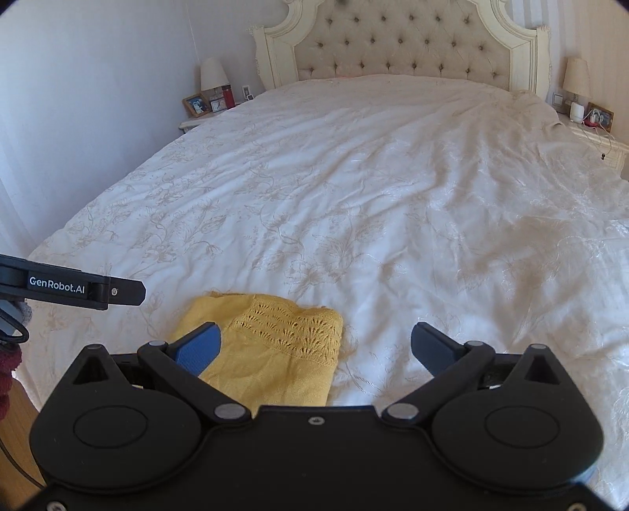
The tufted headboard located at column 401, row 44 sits 1.271 m from the camera.
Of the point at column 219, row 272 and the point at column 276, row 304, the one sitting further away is the point at column 219, row 272.
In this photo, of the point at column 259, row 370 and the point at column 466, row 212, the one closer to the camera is the point at column 259, row 370.
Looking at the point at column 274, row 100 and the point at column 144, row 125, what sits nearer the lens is the point at column 274, row 100.
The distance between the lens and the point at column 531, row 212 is 0.417 m.
